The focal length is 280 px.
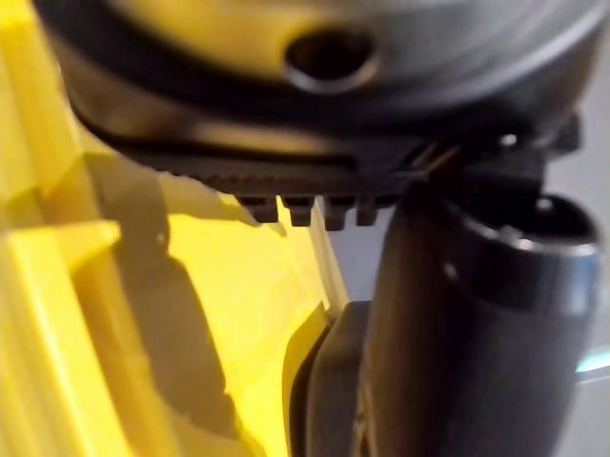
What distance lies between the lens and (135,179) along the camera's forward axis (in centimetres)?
10.5

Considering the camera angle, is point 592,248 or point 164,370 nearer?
point 592,248

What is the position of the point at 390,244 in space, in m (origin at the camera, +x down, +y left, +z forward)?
(0.000, -0.016, 0.064)

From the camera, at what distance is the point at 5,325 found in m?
0.09

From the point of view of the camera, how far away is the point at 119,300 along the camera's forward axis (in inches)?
3.74

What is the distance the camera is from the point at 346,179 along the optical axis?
0.224ft

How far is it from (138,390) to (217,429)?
0.04 meters

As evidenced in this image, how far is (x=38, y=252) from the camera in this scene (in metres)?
0.07

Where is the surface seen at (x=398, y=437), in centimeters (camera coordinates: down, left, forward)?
(4.4, -1.8, 6.4)

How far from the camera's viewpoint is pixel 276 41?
0.131 ft

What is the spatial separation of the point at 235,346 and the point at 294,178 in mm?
100

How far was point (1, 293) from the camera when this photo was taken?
7.0 centimetres

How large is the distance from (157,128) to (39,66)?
5.9 cm

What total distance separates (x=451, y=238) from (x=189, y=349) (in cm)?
10.3

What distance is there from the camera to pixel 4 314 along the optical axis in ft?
0.29

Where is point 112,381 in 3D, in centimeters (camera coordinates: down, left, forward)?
(6.1, 9.0, 12.5)

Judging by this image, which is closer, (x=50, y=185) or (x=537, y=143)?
(x=537, y=143)

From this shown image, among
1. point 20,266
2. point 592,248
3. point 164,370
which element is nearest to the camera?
point 592,248

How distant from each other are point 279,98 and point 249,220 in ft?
0.41

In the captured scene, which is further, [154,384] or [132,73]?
[154,384]

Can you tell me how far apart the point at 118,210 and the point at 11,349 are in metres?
0.06

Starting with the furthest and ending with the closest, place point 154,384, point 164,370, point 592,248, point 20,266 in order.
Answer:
point 154,384 → point 164,370 → point 20,266 → point 592,248

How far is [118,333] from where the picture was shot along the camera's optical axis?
0.391ft
